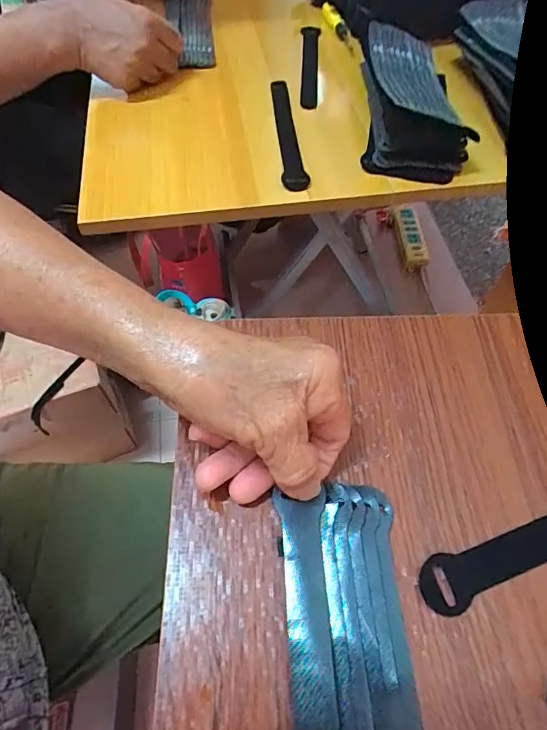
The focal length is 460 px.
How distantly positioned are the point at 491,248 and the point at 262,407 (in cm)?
114.8

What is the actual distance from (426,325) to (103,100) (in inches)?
18.18

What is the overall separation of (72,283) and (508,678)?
0.271 meters

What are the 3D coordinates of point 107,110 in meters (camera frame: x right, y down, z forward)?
(-0.194, -0.297, 0.531)

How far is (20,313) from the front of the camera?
0.759 ft

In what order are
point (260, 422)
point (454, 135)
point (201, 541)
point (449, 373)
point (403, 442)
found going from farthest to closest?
point (454, 135)
point (449, 373)
point (403, 442)
point (201, 541)
point (260, 422)

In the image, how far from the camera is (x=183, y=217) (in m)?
0.426

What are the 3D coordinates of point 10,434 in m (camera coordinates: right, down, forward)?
(-0.366, 0.097, 0.633)

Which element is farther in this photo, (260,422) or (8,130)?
(8,130)

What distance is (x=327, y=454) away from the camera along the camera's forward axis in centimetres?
24.2

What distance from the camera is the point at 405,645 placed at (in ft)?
0.696

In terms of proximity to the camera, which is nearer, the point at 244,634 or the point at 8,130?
the point at 244,634

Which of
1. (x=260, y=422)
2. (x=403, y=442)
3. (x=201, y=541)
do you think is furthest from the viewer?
(x=403, y=442)

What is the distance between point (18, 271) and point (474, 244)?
118.0 cm

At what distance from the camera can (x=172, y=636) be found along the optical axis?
21.8cm

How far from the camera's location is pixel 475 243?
1177mm

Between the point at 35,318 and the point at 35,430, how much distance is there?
0.481 meters

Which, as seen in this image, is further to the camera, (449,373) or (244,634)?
(449,373)

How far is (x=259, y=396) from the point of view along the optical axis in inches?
7.87

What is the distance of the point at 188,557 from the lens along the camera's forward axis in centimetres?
23.6

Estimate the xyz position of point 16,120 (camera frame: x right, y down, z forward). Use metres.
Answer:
(-0.303, -0.289, 0.537)

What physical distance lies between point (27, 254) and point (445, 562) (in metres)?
0.260

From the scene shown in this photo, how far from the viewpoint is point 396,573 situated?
23.0cm
